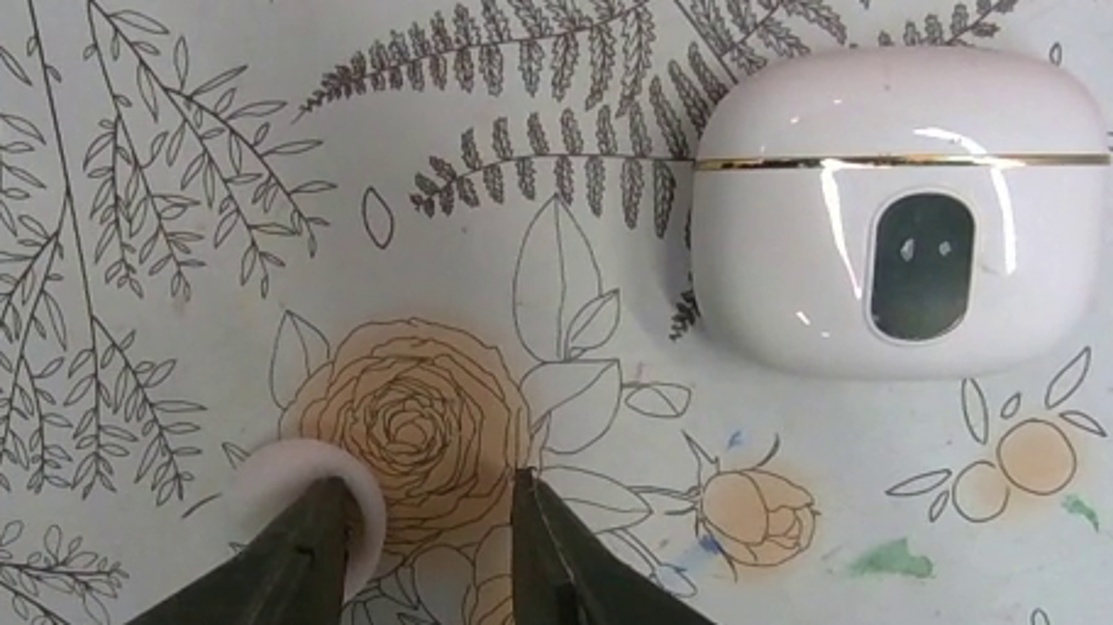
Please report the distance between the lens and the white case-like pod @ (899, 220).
0.122 meters

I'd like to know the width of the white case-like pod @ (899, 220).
0.052 meters

